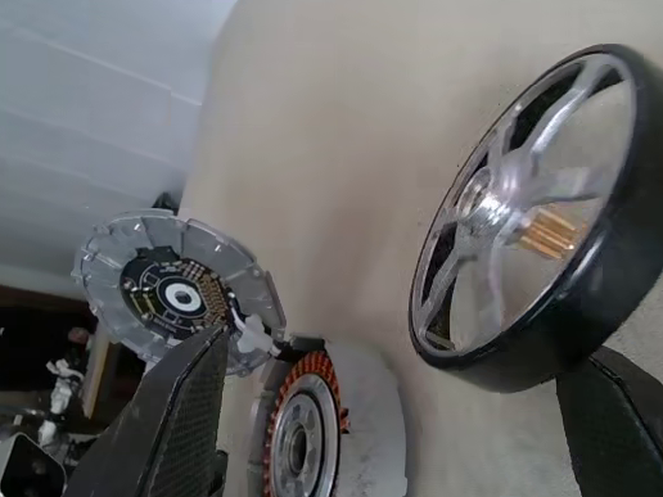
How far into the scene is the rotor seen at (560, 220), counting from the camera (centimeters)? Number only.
10

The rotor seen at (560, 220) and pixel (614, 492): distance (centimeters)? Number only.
5

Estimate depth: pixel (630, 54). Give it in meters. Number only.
0.08

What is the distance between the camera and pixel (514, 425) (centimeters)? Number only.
13

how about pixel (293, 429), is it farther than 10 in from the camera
no

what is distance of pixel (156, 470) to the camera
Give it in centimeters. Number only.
6

